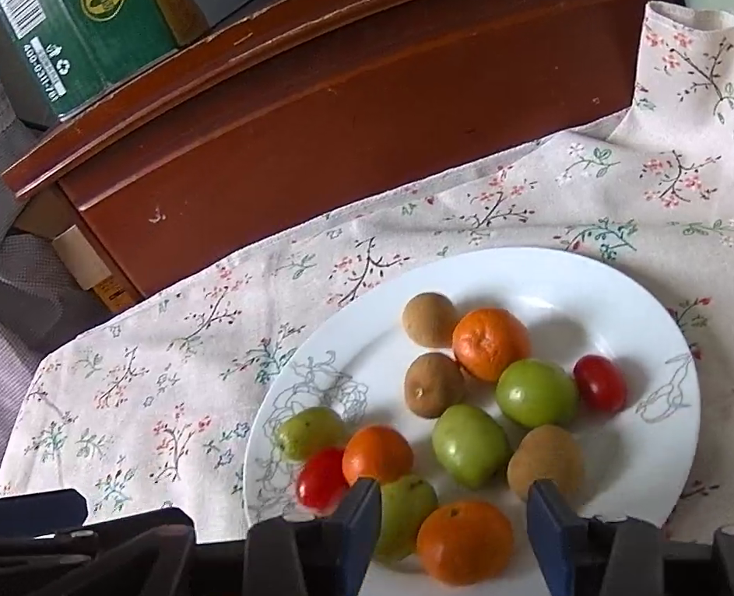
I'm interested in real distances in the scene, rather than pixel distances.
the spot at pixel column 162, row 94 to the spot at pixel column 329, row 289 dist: 16.7 centimeters
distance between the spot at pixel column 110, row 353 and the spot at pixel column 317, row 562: 39.8 centimeters
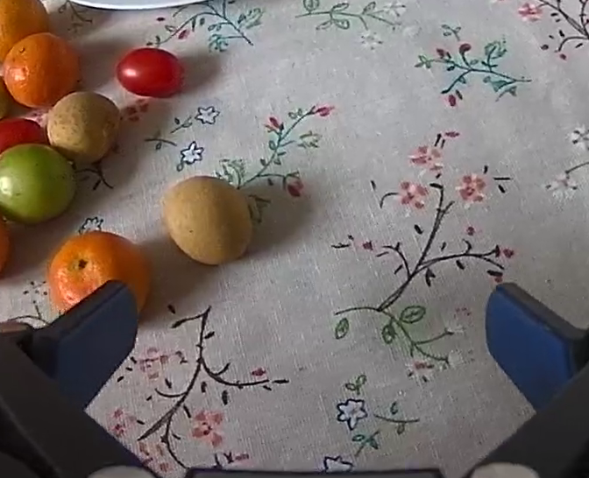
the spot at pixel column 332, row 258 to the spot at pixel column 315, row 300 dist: 1.6 centimeters
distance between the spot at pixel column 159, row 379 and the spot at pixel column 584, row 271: 14.2 centimeters
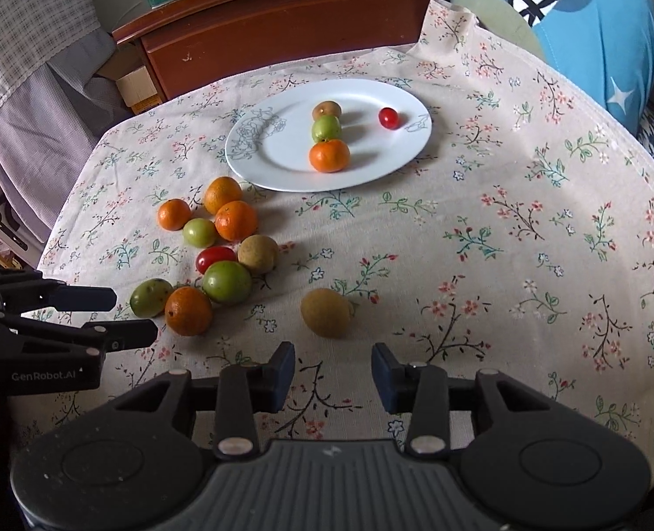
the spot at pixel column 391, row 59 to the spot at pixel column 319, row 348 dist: 40.3 centimeters
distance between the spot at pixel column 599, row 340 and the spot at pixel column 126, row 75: 80.0 centimeters
